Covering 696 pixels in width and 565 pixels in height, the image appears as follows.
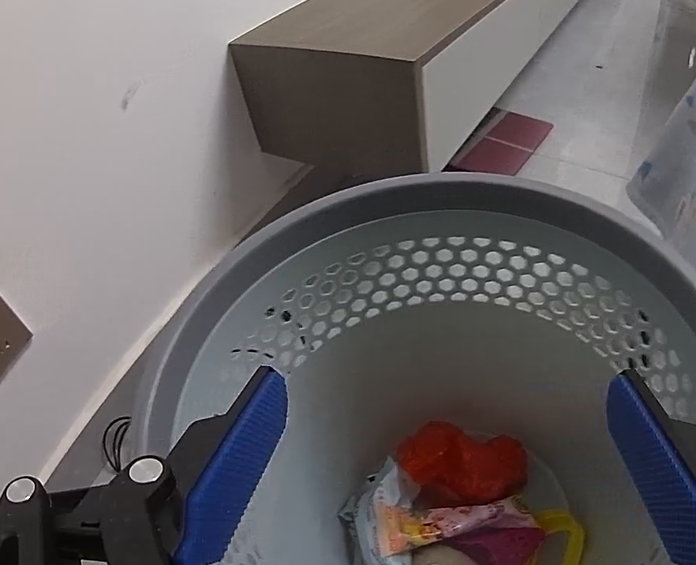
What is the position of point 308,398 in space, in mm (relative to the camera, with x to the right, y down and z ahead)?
(-27, 74, 308)

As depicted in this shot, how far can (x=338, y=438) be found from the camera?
0.344 metres

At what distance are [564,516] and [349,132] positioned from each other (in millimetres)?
534

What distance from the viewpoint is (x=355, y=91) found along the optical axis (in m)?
0.588

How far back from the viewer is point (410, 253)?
0.277 m

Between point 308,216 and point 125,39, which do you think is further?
point 125,39

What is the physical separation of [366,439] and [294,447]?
0.261 feet

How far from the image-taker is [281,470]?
28.7cm

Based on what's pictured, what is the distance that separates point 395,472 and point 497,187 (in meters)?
0.230

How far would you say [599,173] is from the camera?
34.93 inches

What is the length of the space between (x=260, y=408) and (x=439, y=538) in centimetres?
27.1

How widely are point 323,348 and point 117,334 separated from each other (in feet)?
1.610

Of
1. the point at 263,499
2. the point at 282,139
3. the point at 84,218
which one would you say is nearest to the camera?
the point at 263,499

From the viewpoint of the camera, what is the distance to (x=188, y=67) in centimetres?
61.1

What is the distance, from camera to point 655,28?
138.2 centimetres

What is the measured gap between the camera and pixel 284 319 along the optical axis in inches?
10.72

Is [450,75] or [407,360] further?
[450,75]

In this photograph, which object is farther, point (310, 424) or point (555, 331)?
point (310, 424)

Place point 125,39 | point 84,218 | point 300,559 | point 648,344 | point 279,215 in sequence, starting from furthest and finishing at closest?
point 279,215, point 84,218, point 125,39, point 300,559, point 648,344

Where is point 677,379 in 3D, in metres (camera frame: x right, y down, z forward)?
(0.152, 0.050, 0.188)

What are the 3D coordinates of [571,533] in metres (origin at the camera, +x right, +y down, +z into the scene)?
(0.156, 0.193, 0.299)

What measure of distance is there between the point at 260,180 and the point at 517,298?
0.624 metres

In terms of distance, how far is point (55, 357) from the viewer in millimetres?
576
